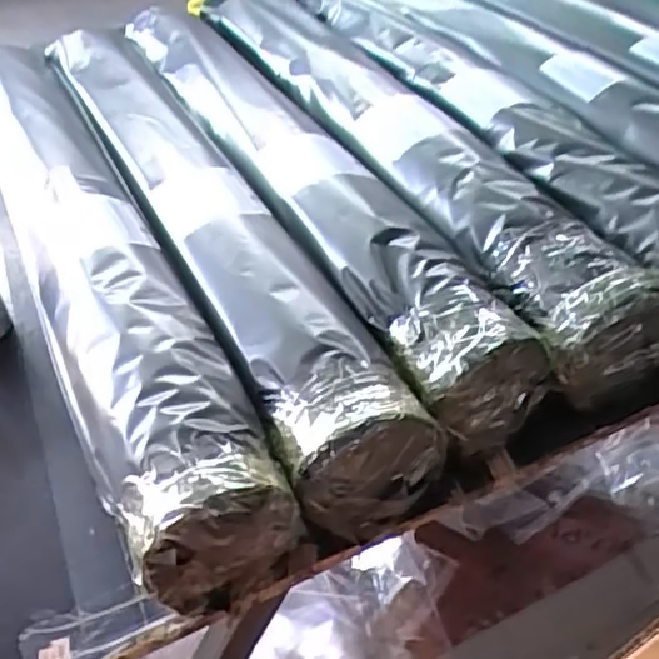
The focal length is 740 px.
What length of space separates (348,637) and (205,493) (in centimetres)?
61.8

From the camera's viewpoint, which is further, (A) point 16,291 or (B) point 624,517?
(B) point 624,517

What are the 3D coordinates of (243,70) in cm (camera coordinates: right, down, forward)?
(-11.7, -35.1, 101.6)

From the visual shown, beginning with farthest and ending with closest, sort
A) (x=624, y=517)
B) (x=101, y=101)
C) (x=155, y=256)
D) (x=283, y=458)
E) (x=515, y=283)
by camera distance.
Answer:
(x=624, y=517) > (x=101, y=101) > (x=155, y=256) > (x=515, y=283) > (x=283, y=458)

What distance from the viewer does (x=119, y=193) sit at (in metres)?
0.769

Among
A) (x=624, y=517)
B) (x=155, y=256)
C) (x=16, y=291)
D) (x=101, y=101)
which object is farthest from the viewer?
(x=624, y=517)

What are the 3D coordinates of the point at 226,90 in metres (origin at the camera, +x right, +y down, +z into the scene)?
(-0.128, -0.298, 0.932)

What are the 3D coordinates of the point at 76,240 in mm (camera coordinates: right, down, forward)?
(-263, -93, 781)

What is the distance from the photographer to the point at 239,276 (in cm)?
61.7

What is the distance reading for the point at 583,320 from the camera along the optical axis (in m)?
0.553

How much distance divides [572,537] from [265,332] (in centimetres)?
76.1

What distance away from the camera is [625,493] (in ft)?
3.794

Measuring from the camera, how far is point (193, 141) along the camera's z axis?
2.680 ft

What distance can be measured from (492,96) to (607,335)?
1.350 feet

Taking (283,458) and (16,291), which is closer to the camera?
(283,458)

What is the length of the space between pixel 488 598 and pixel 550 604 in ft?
0.286

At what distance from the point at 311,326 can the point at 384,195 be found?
7.90 inches

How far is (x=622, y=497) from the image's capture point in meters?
1.154

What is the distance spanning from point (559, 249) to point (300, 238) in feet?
0.730

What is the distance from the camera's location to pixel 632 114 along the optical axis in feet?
2.516

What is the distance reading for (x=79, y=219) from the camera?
0.770 meters

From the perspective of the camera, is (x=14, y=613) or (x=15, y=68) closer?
(x=14, y=613)

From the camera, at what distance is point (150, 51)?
3.725 feet
